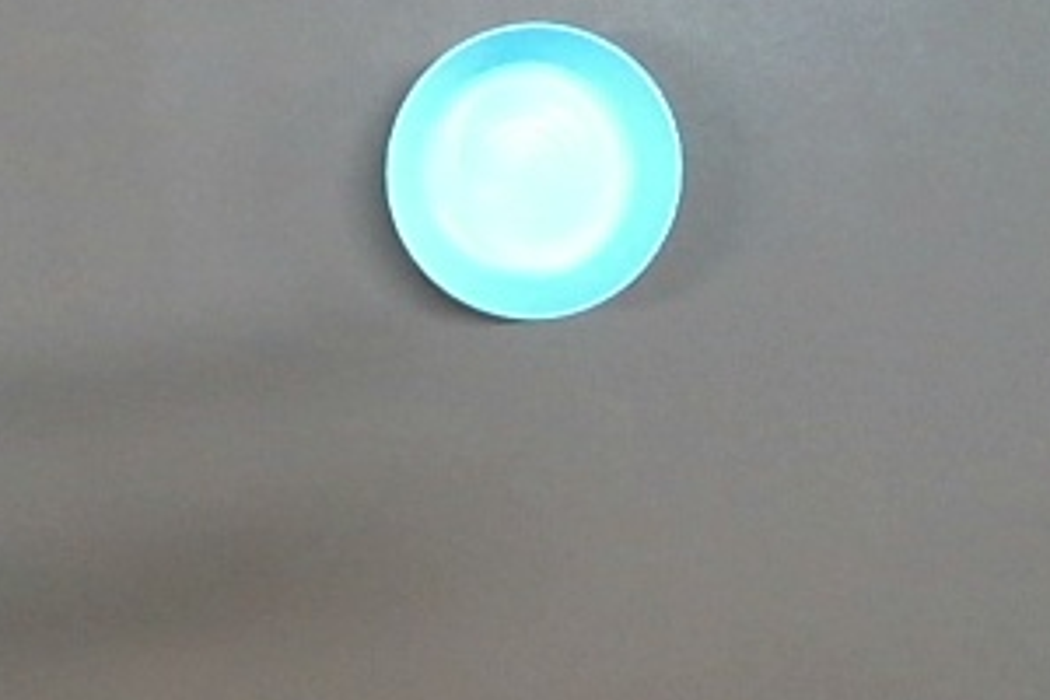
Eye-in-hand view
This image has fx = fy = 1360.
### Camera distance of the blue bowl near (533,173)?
23.2 in.

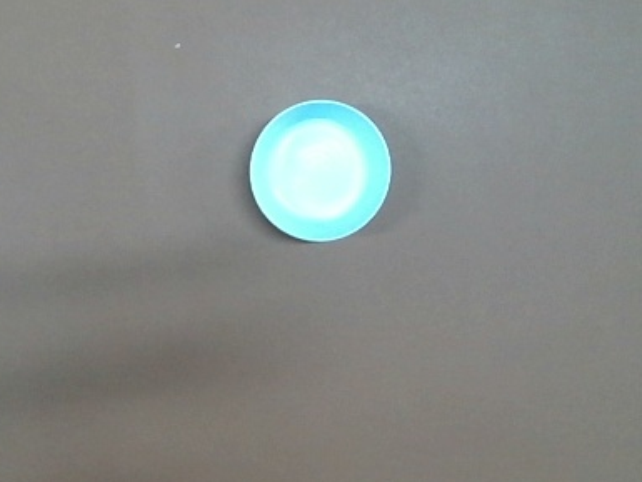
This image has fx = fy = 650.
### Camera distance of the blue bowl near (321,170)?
23.2 in.

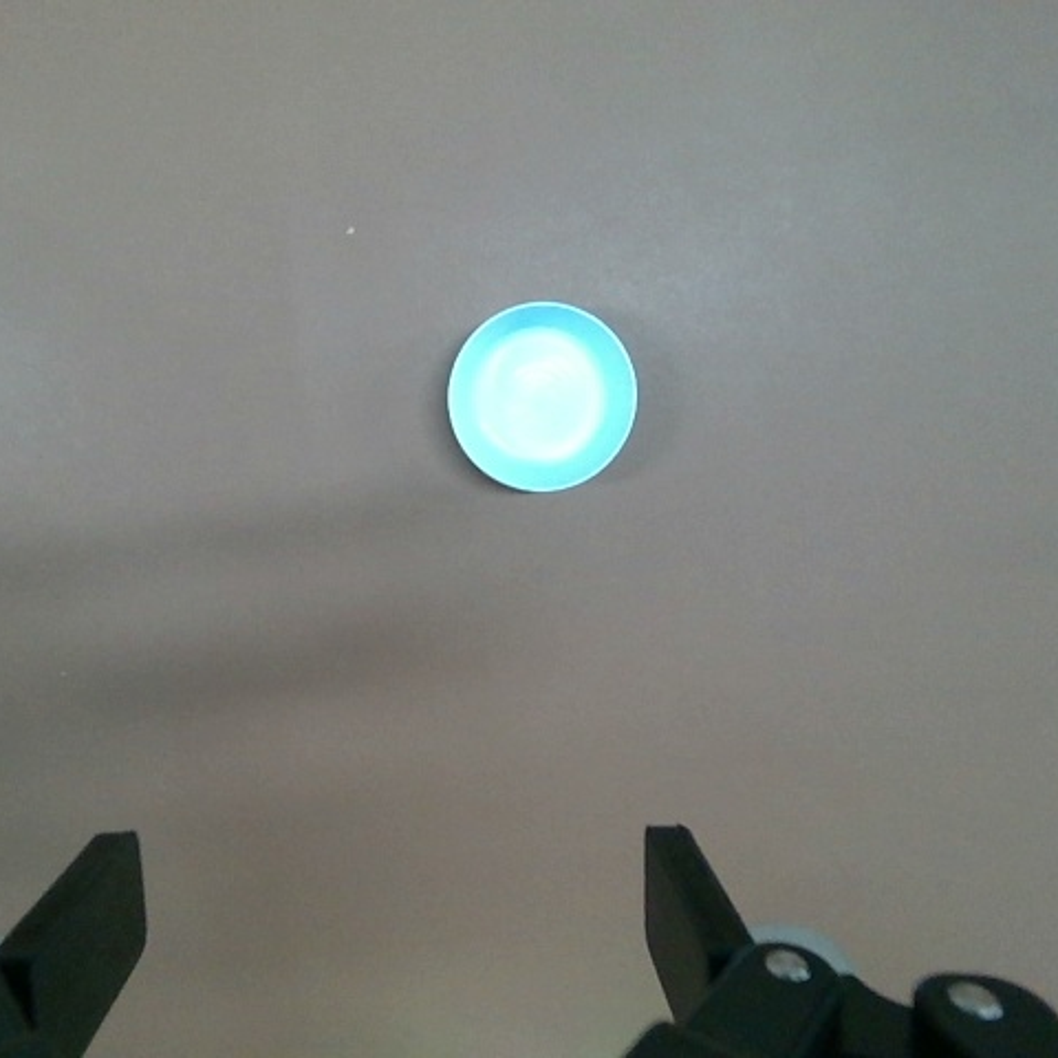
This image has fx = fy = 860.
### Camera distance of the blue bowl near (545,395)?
22.9 in.

